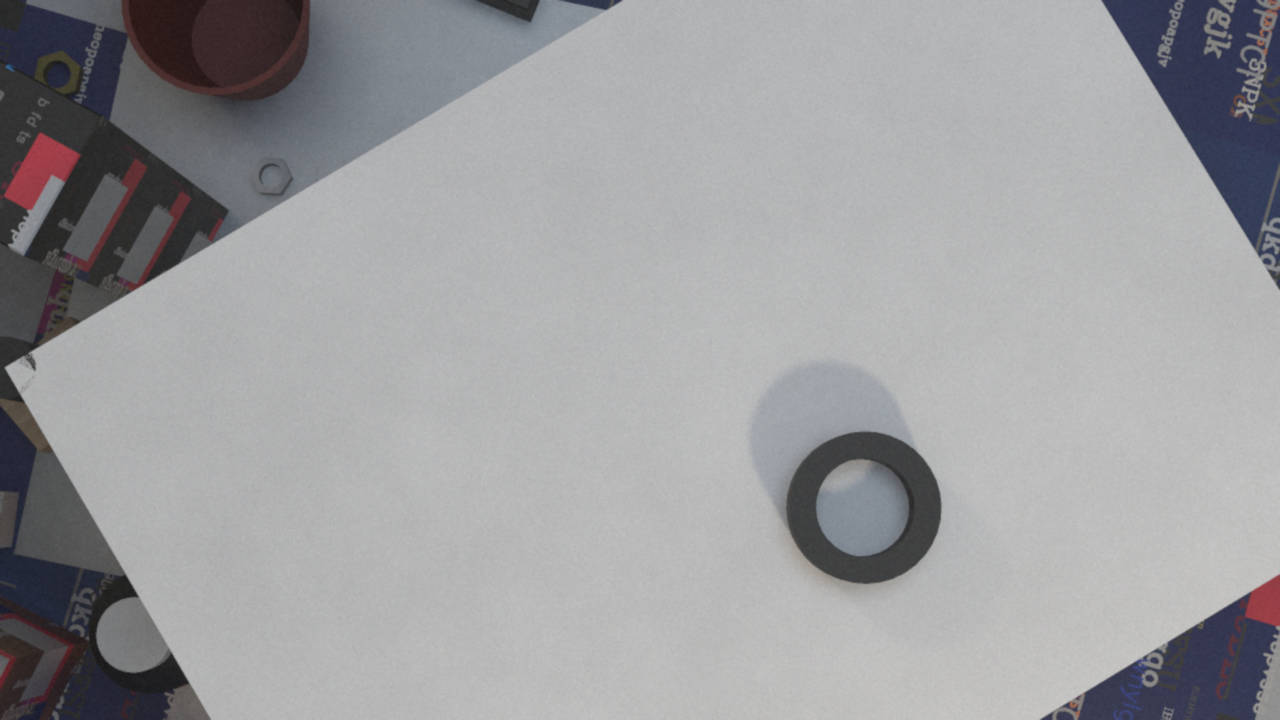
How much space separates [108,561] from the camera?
4.011 ft

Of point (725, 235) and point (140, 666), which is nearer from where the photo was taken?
point (725, 235)

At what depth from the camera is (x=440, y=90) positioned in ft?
4.052

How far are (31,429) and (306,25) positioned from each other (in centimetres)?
22.4

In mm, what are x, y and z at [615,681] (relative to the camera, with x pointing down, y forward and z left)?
(106, 898, 8)

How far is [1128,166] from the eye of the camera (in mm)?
907

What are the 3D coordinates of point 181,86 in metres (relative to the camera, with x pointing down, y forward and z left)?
(-0.115, 1.141, 0.192)

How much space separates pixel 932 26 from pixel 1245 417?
167 millimetres

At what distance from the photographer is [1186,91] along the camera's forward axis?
4.052ft

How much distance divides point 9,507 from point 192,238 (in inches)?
5.82

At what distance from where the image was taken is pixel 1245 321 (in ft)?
2.967

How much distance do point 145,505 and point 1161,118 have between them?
36.2 cm

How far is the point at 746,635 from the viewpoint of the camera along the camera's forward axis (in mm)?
898

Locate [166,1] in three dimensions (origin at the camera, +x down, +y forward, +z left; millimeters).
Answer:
(-157, 1191, 207)

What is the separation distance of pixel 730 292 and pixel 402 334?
110mm

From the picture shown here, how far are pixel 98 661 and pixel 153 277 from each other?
16.3 cm

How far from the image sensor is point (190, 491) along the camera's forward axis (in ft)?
2.957

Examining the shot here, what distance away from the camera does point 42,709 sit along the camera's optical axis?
118.9 cm

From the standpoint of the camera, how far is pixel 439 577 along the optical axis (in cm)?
90.0
